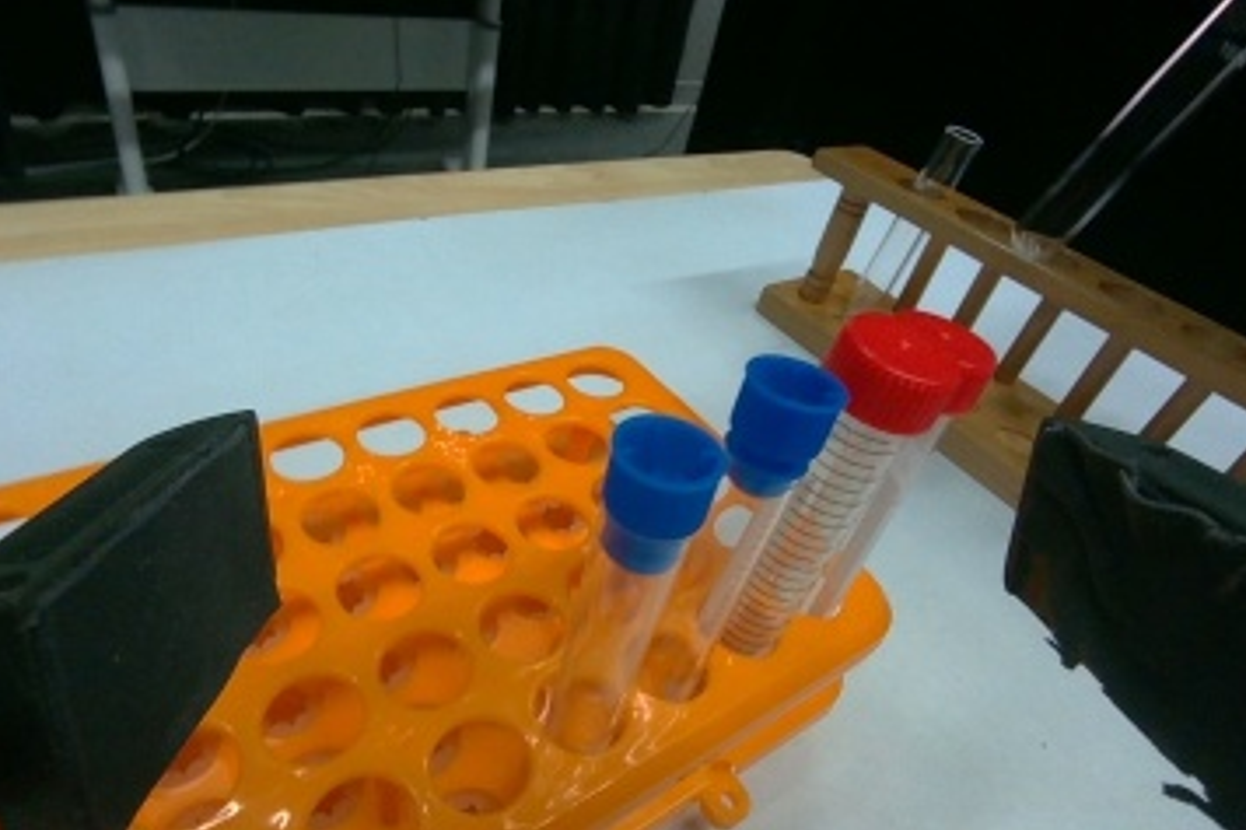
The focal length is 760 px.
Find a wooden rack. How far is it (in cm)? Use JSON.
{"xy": [1230, 369], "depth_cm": 23.5}
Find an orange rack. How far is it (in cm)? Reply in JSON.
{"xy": [369, 733], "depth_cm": 13.9}
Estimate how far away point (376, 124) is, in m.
2.114
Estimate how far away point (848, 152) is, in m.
0.338
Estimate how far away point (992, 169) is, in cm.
104.4
